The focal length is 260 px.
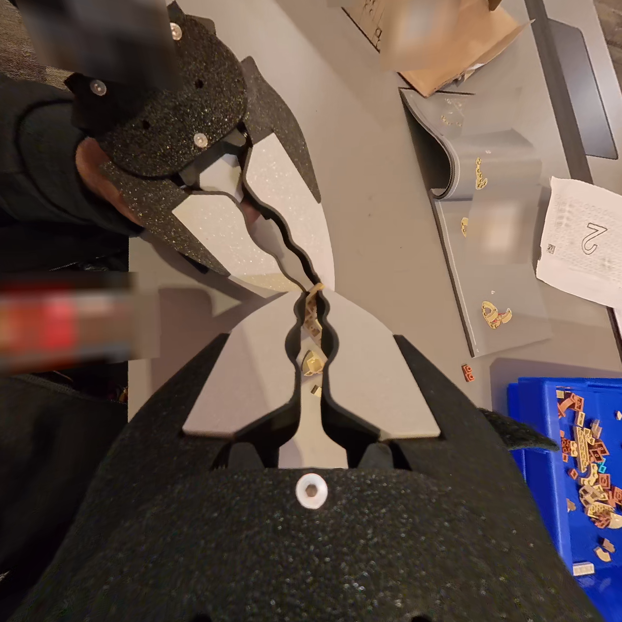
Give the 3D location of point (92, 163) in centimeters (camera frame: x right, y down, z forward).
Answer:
(-13.4, -9.1, 16.0)

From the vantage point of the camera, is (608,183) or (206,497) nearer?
(206,497)

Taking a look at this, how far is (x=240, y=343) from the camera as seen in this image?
0.297ft

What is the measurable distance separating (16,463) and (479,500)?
313 millimetres

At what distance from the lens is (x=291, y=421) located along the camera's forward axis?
72mm

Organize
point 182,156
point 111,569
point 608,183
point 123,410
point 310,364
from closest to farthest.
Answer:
1. point 111,569
2. point 182,156
3. point 310,364
4. point 123,410
5. point 608,183

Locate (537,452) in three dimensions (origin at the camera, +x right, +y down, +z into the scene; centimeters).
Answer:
(20.3, 12.7, 23.4)

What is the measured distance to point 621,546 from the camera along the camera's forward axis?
0.290 m

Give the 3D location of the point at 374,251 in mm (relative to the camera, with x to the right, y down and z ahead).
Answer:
(66, -63, 273)

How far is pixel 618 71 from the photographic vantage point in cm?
220.3

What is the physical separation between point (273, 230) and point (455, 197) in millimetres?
209

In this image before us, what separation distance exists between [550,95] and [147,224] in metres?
0.604

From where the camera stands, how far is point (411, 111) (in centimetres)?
30.7

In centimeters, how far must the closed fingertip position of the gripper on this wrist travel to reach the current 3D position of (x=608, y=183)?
56.3

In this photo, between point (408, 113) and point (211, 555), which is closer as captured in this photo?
point (211, 555)

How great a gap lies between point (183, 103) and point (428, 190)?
0.272 m

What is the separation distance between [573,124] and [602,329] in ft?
1.059

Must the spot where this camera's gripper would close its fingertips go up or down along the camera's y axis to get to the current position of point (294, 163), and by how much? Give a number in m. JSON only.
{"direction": "up", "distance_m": 0.067}

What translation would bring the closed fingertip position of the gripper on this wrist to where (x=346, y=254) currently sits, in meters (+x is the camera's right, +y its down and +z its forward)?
(0.036, -0.047, 0.120)

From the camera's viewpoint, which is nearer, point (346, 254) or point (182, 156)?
point (182, 156)

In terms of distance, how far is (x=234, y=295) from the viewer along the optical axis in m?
0.228

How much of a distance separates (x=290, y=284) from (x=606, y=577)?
1.450 ft

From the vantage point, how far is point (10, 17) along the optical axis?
0.993m

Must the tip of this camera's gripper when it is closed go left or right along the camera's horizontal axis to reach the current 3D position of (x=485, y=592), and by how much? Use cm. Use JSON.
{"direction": "right", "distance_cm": 2.6}

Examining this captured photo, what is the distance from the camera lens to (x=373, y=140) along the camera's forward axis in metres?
0.298

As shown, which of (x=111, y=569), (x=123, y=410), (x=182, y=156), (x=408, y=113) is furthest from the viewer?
(x=408, y=113)

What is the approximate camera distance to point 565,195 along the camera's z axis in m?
0.338
